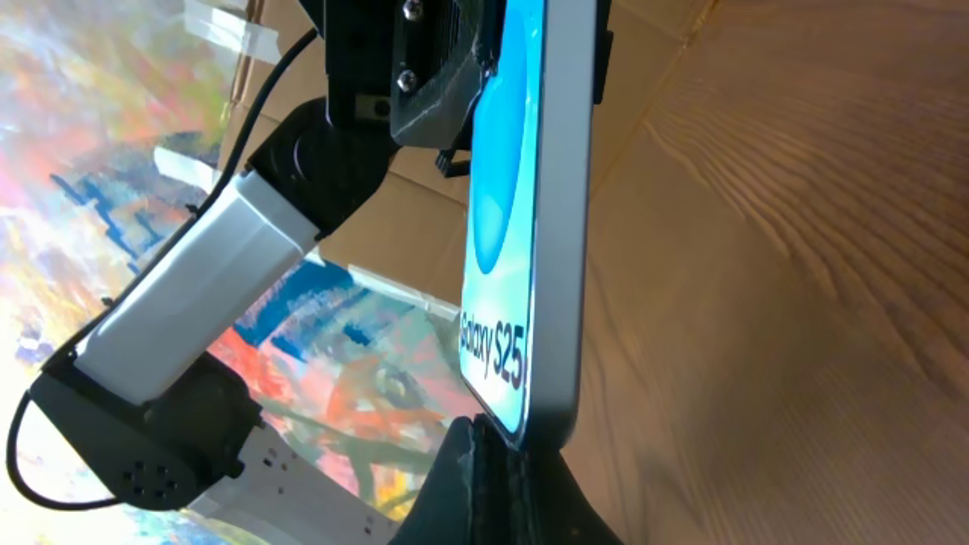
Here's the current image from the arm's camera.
- Please give the horizontal and the vertical move that line up the jaws with the phone at (x=520, y=345).
1) right 0.2 inches; up 1.2 inches
2) right 0.2 inches; down 1.2 inches
- 1) right 0.2 inches; up 1.2 inches
